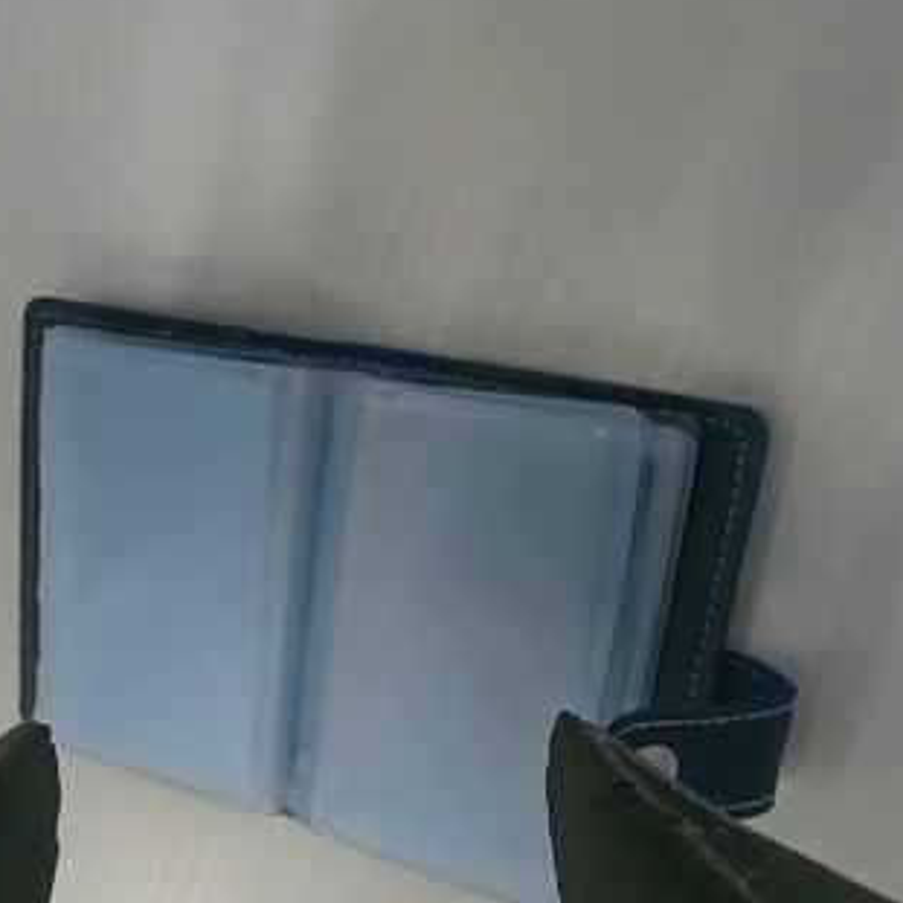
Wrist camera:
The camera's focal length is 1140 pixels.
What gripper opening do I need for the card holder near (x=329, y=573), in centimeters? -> Approximately 9.9 centimeters.
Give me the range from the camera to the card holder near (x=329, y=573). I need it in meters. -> About 0.227 meters from the camera.
